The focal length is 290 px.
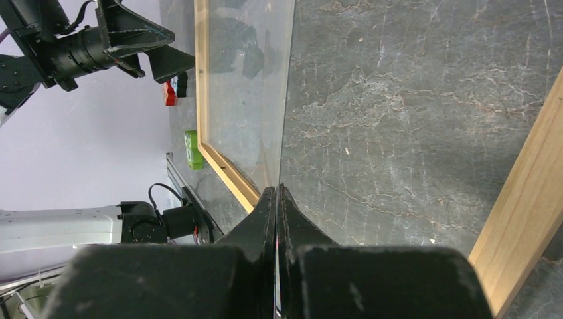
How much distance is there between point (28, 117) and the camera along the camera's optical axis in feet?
2.161

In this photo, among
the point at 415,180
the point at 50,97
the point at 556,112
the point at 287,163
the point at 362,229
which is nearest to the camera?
the point at 556,112

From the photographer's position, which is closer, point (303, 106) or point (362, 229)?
point (362, 229)

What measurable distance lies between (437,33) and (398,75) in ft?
0.092

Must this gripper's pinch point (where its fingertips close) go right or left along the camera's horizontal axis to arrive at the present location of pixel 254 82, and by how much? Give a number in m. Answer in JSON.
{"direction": "left", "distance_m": 0.026}

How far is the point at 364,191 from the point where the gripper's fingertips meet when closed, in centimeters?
7.8

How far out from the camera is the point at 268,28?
27.3 cm

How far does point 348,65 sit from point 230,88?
20.9cm

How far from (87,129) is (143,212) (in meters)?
0.351

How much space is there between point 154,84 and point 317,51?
2.234 feet

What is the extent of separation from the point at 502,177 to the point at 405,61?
76mm

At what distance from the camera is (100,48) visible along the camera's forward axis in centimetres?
36.4

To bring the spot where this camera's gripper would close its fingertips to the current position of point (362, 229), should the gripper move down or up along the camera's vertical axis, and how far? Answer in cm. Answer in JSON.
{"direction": "down", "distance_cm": 3.3}

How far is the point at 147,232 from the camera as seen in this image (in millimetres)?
532

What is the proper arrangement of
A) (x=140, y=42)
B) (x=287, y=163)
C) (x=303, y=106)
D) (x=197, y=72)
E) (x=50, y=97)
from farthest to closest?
1. (x=50, y=97)
2. (x=197, y=72)
3. (x=140, y=42)
4. (x=287, y=163)
5. (x=303, y=106)

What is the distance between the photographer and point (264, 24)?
0.911 ft

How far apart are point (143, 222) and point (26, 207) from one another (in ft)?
1.397

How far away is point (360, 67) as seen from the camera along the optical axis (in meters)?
0.185

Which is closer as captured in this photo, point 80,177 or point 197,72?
point 197,72

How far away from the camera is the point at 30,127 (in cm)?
66.8

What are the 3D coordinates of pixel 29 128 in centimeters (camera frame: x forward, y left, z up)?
(66.7, 58.8, 7.5)

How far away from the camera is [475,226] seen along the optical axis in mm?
139

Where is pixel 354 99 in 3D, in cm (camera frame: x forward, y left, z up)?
(19.4, -5.0, 4.1)

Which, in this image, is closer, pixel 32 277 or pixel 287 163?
pixel 287 163

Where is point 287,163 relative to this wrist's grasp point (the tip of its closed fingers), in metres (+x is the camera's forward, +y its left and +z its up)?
(0.131, -0.008, 0.014)

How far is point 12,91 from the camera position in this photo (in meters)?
0.377

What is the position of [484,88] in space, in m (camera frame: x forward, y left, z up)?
(0.127, -0.092, 0.032)
